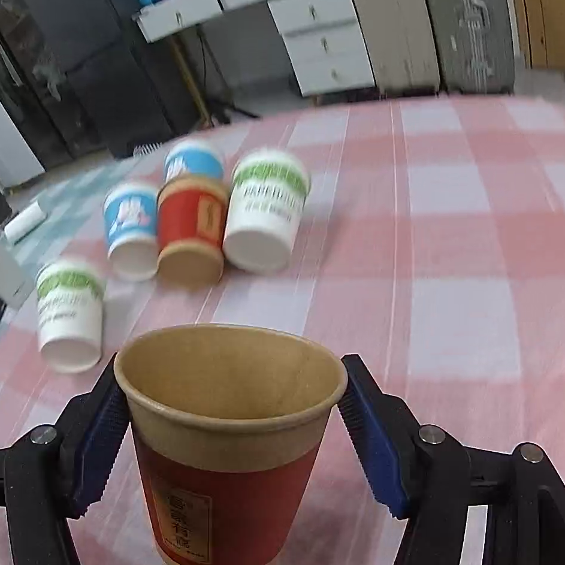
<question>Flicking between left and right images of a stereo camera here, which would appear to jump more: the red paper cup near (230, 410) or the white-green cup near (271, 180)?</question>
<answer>the red paper cup</answer>
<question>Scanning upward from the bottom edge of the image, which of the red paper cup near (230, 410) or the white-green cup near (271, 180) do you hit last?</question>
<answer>the white-green cup</answer>
